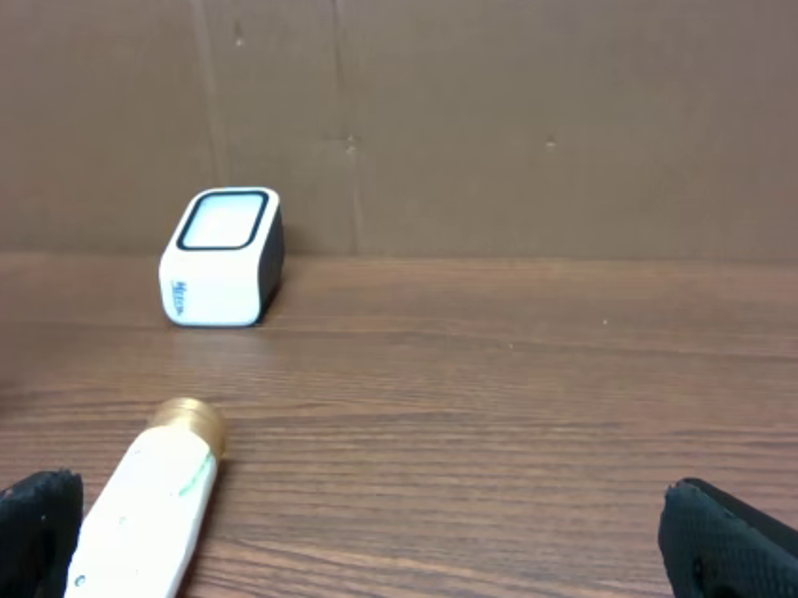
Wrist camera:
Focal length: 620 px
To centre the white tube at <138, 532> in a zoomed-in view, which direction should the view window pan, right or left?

left

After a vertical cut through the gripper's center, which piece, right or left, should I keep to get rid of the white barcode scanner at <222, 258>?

right

